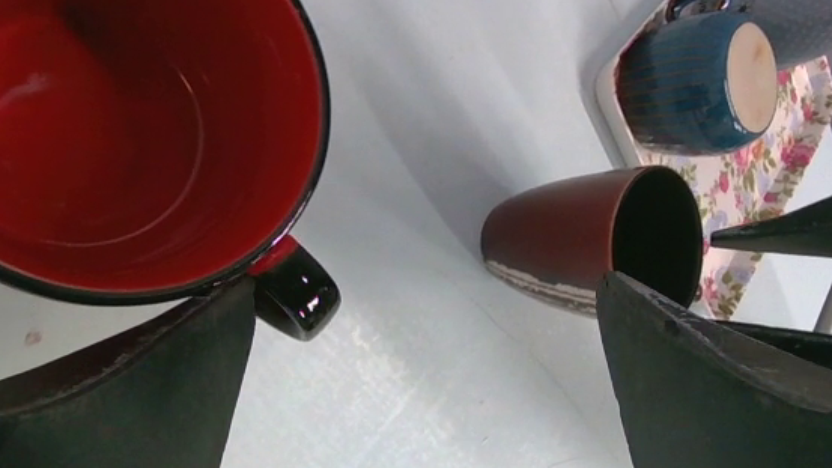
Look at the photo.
**Is the floral tray at pixel 739,187 offset to the right relative to the end effector? True or false?**
True.

**in the photo, which way should the gripper shift sideways to get in line with the glossy dark red-brown mug at pixel 137,97?**
Left.

**Hey, can you tell me whether the glossy dark red-brown mug at pixel 137,97 is closer to the camera or farther from it than the floral tray at pixel 739,187?**
Closer.

**Assuming the glossy dark red-brown mug at pixel 137,97 stays put, should the floral tray at pixel 739,187 be carried down or up in the picture to reach it?**
Up.

